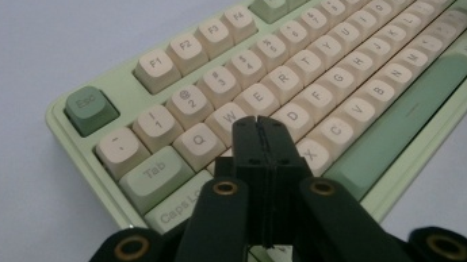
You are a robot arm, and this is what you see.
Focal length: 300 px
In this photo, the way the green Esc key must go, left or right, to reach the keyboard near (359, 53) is right.
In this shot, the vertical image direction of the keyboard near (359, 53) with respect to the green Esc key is up.
